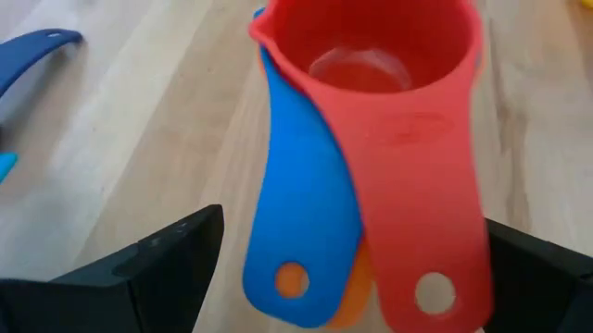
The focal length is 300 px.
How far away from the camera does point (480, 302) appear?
80mm

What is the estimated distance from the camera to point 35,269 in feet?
0.450

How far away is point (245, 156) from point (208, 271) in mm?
73

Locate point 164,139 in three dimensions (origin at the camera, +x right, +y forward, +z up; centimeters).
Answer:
(-7.4, 16.6, 1.7)

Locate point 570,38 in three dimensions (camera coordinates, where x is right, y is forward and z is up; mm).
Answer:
(162, 178, 78)

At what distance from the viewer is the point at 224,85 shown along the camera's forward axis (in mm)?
181

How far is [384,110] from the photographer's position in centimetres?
8.7

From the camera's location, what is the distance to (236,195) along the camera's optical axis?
147mm

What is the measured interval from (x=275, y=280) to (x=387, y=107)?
61 mm

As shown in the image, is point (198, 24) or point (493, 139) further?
point (198, 24)

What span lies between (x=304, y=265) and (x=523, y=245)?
0.056 meters

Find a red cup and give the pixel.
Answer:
[372,64]

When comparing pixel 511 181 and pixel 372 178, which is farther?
pixel 511 181

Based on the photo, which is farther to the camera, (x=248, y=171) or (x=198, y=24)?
(x=198, y=24)

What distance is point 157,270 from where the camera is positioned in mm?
68

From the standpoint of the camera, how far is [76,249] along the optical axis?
140 mm

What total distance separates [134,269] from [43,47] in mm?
202

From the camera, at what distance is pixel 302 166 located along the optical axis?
9.1 cm
